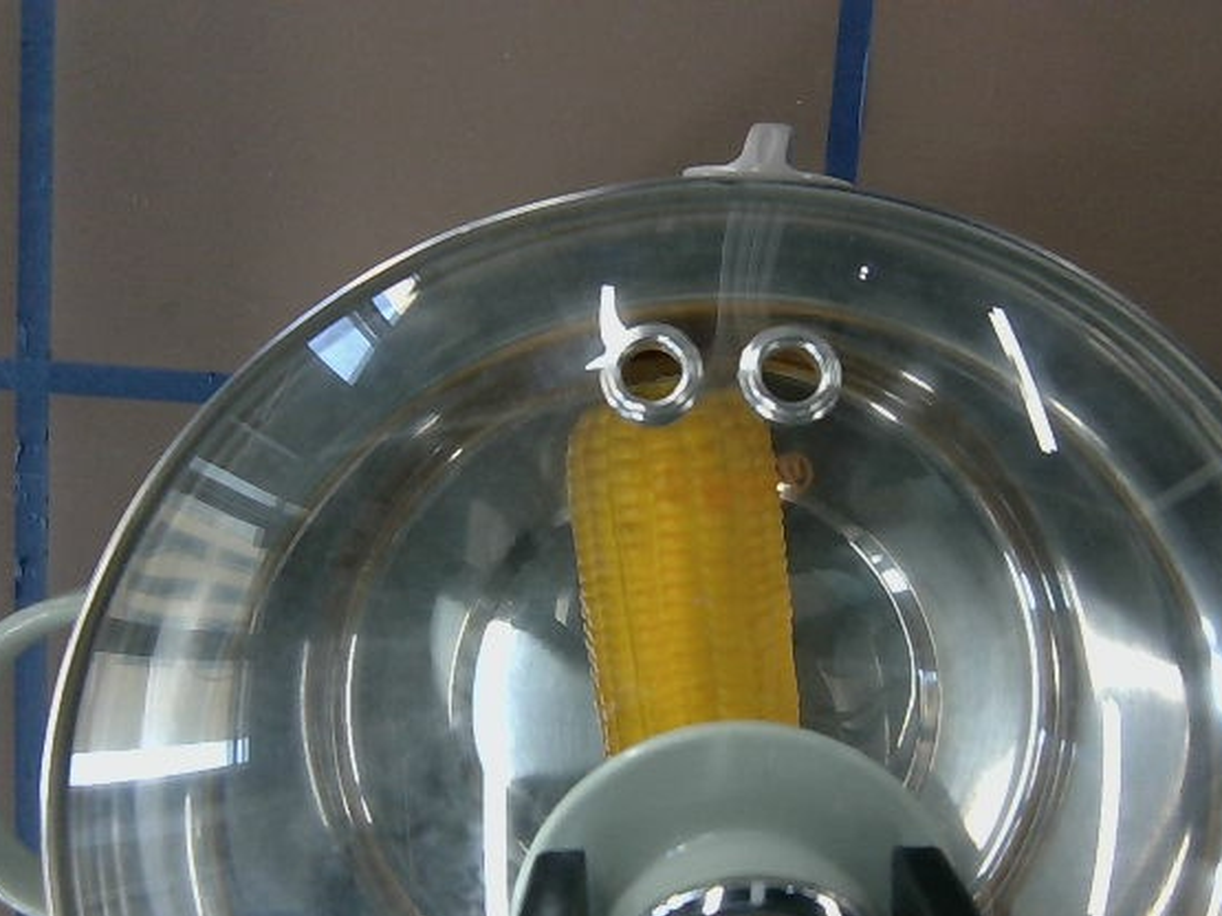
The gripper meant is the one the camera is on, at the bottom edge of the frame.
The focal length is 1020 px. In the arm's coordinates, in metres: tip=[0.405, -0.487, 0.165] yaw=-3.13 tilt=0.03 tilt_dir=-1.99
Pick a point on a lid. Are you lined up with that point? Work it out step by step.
Lid: at (1075, 615)
Going straight down, the gripper lands at: (738, 904)
Offset right in the picture ≈ 0.088 m
Offset up in the picture ≈ 0.031 m
Picture right, in the arm's axes = (cos(yaw), sin(yaw)) = (cos(-3.13), sin(-3.13)) = (-1.000, -0.012)
Picture up, in the arm's axes = (-sin(yaw), cos(yaw)) = (0.012, -1.000)
Move = offset right × picture right + offset up × picture up = 0.088 × (-1.000, -0.012) + 0.031 × (0.012, -1.000) = (-0.088, -0.032) m
New position = tip + move = (0.405, -0.487) + (-0.088, -0.032) = (0.317, -0.519) m
Distance to move = √((-0.088)² + (-0.032)²) = 0.094 m
Lined up (within 0.02 m)? 0.094 ≥ 0.02, so no
